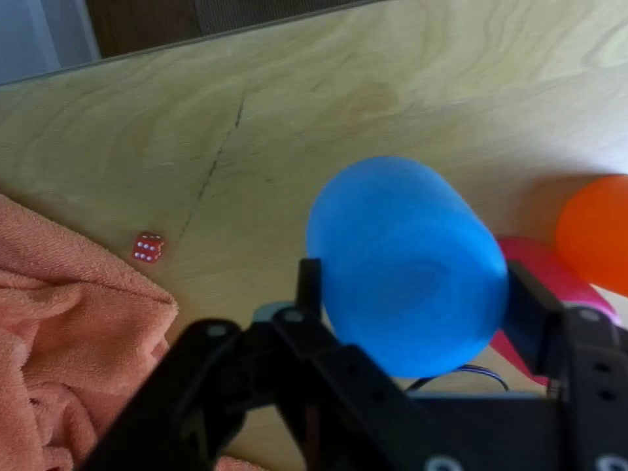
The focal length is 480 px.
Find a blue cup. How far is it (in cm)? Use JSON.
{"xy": [401, 241], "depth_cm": 14.6}
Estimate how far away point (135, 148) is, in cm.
30.5
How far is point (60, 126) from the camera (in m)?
0.302
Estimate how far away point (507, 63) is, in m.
0.294
